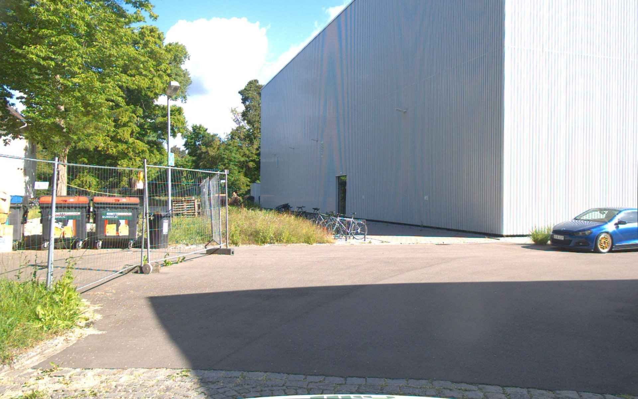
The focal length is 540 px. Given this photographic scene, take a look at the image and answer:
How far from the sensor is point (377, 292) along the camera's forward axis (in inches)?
331

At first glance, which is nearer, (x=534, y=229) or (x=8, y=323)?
(x=8, y=323)

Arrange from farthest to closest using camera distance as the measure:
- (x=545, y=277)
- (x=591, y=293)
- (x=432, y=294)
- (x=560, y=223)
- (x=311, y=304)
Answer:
(x=560, y=223) → (x=545, y=277) → (x=591, y=293) → (x=432, y=294) → (x=311, y=304)

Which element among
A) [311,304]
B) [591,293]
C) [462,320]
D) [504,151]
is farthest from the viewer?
[504,151]

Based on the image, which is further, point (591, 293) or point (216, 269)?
point (216, 269)

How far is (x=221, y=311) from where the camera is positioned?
714 cm

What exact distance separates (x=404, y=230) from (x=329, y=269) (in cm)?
1510

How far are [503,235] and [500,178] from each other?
219 centimetres

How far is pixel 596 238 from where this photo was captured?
54.1 ft

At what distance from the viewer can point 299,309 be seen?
706cm

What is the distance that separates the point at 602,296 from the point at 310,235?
10.6 metres

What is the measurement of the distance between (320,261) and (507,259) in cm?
495

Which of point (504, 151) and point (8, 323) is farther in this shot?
point (504, 151)

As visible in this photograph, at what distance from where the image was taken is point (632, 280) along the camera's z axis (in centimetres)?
1099

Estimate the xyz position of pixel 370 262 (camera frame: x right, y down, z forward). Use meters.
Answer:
(1.04, 1.43, 12.22)

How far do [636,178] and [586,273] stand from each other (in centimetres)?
1424

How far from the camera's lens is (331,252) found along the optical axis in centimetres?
1449

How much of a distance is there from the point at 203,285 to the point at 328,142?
33.5 m

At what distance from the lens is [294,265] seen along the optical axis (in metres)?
11.4

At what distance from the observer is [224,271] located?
10.6 meters

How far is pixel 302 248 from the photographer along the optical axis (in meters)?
16.0

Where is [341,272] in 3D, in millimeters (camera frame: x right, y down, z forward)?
(337, 1427, 10493)

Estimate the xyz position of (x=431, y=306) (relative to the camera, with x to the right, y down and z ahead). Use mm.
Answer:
(1496, 1463, 7513)
